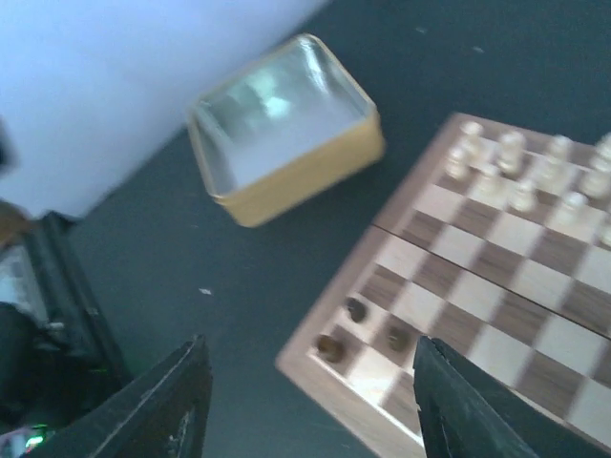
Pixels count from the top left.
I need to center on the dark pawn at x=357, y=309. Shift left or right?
right

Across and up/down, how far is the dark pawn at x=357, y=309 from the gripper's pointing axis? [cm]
right: 3.5 / down: 10.1

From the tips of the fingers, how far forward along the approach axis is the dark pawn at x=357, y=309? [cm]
15.1

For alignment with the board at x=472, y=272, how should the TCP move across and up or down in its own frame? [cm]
right: 12.1 / down: 7.8

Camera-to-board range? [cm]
27.7

